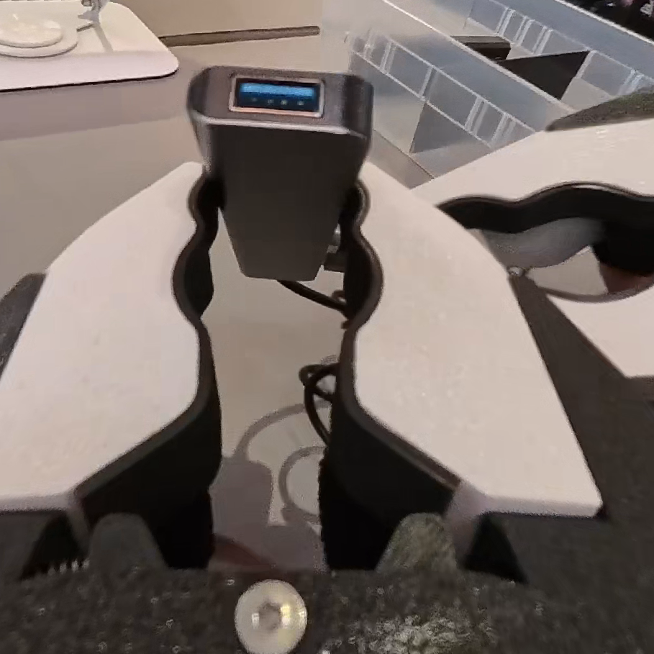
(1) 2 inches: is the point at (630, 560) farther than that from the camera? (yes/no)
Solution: Yes.
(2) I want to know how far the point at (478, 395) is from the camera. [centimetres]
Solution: Roughly 7.8 centimetres from the viewpoint.
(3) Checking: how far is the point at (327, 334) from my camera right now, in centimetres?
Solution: About 30.7 centimetres.
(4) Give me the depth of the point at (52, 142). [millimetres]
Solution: Approximately 356 millimetres.
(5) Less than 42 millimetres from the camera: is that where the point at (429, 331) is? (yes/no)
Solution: No.
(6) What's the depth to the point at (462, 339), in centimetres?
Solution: It's 8.5 centimetres away.
